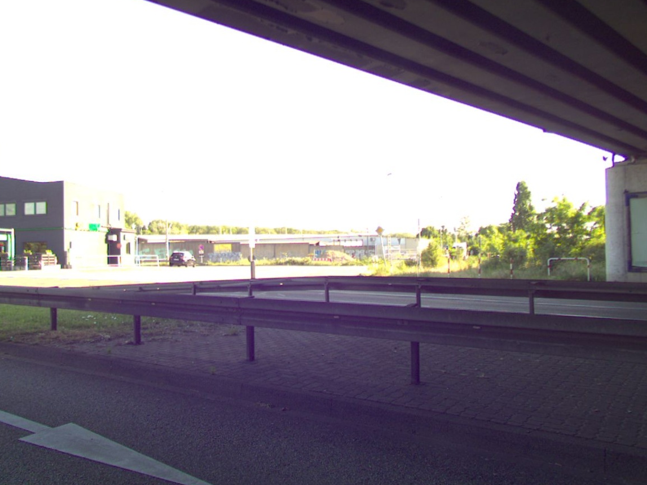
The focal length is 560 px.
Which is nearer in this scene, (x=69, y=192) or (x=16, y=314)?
(x=16, y=314)

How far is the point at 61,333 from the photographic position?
8308 millimetres

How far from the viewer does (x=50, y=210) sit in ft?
148

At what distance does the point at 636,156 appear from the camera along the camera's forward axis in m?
23.4

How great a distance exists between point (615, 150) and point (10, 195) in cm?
4454

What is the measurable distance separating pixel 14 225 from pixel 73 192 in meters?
5.85

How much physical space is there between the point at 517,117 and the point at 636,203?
920cm

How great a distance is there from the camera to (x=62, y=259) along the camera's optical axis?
1773 inches

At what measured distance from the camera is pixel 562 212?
52.5m

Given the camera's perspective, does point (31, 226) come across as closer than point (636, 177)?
No

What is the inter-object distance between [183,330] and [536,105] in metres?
10.9

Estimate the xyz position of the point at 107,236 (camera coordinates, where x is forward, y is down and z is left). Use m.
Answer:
(52.06, -0.57, 20.93)

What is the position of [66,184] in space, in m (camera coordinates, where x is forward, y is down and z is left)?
(45.38, -4.80, 21.97)

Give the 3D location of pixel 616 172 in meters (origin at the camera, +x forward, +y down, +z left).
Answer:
(23.23, -2.59, -10.94)

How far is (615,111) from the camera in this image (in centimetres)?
1640

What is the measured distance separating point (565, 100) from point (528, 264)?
15.5 m

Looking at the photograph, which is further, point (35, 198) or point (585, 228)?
point (585, 228)

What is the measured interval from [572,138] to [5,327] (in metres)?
17.7

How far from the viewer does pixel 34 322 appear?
978 cm

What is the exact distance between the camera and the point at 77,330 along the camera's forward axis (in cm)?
892

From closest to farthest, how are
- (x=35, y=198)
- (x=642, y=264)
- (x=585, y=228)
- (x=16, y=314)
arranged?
(x=16, y=314) → (x=642, y=264) → (x=35, y=198) → (x=585, y=228)

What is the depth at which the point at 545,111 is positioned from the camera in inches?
697

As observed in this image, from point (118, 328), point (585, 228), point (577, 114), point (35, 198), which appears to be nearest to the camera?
point (118, 328)
